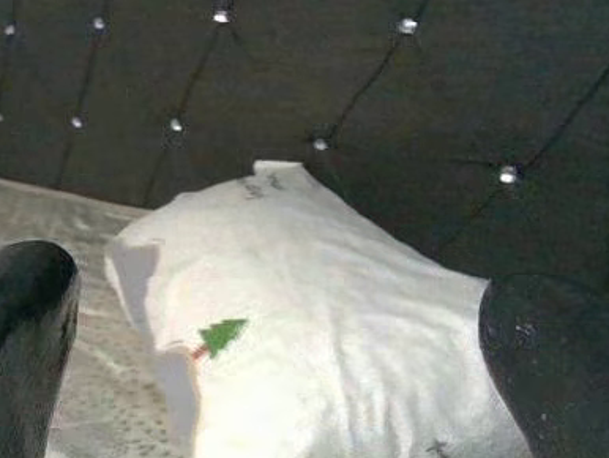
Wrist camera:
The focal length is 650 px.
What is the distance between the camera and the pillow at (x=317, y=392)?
Roughly 50.2 centimeters.

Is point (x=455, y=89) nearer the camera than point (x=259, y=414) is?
No.

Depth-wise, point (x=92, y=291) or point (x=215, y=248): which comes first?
Point (x=215, y=248).

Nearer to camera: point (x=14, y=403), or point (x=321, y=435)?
Point (x=14, y=403).

